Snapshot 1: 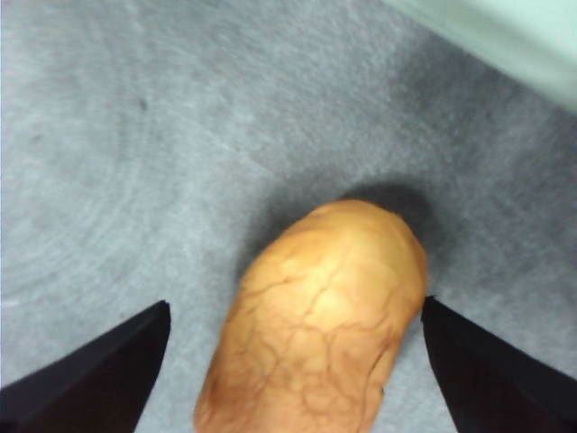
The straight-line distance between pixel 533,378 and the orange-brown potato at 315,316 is 48mm.
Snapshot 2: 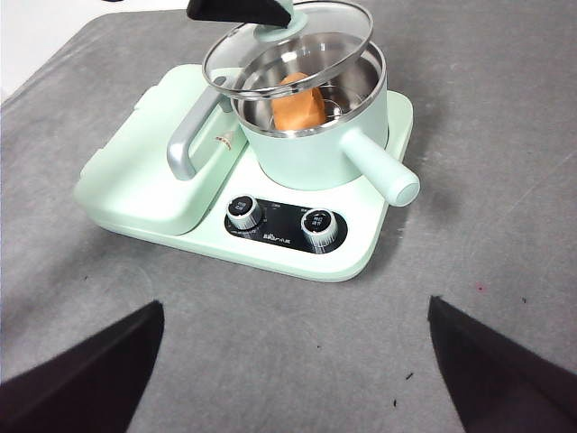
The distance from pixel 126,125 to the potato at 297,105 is 259mm.
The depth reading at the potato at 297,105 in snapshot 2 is 396mm.
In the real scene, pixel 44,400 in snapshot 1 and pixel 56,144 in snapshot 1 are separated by 116mm, point to point.
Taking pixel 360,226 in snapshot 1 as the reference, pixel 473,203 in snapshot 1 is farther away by 28mm.
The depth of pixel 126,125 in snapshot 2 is 530mm.
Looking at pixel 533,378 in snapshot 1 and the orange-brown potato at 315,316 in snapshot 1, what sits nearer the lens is pixel 533,378 in snapshot 1.
